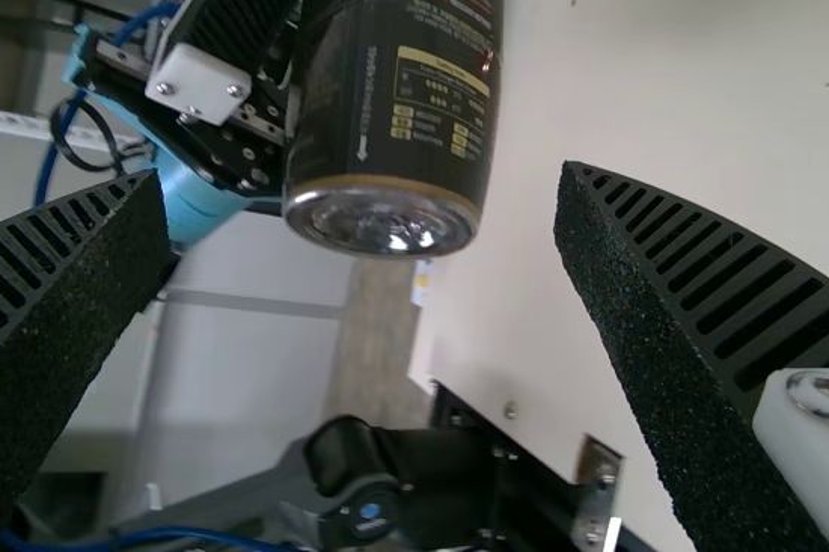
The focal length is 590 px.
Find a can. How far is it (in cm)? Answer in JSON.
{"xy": [400, 39], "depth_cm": 17.8}
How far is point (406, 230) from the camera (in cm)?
18.6
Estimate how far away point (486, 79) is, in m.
0.191
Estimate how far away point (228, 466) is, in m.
2.629
